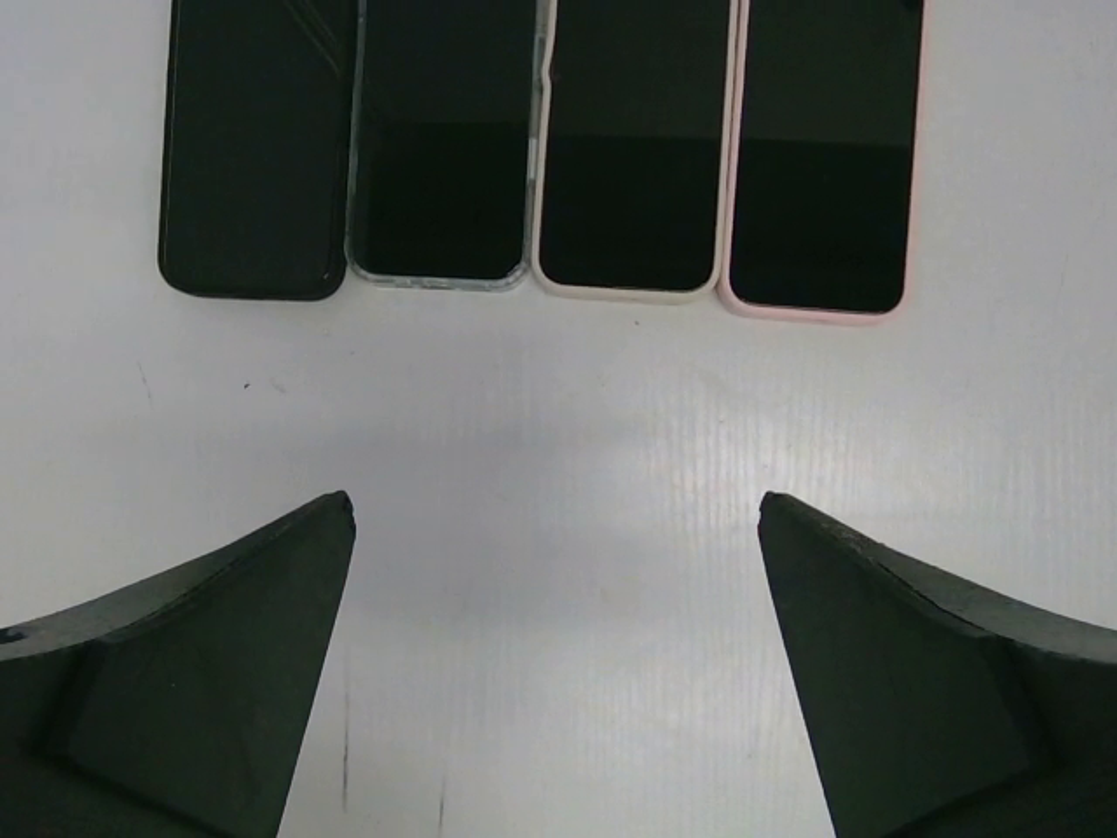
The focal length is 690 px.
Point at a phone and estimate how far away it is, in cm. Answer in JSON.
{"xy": [828, 70], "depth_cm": 27.3}
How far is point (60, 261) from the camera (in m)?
0.286
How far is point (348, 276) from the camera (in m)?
0.283
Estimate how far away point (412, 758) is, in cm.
28.0
